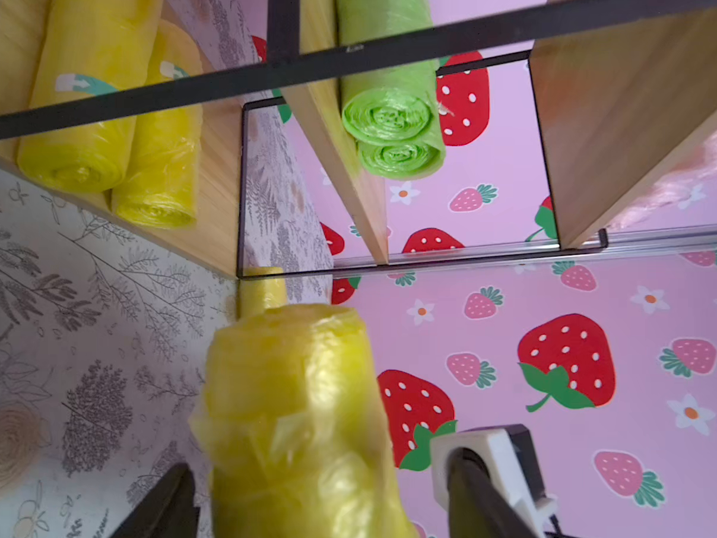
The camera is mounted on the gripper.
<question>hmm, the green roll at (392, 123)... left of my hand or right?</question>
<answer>right</answer>
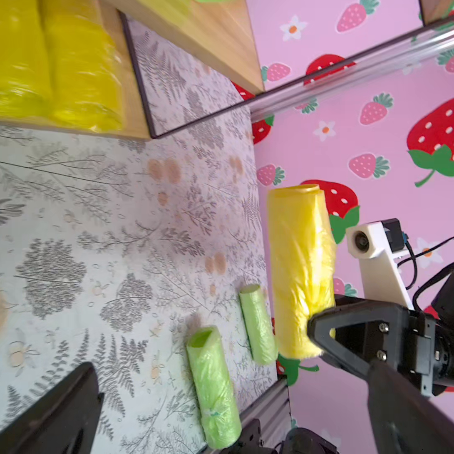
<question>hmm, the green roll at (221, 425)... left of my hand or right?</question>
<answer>left</answer>
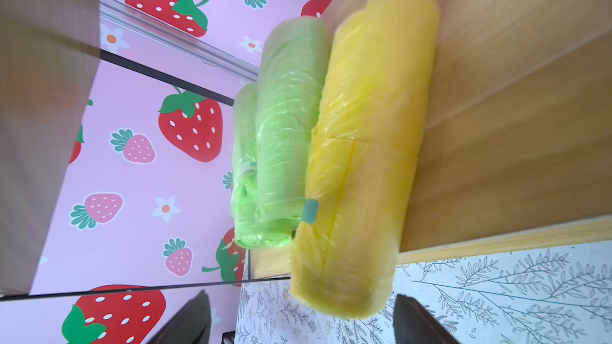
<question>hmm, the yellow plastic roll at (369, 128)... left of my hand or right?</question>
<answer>right</answer>
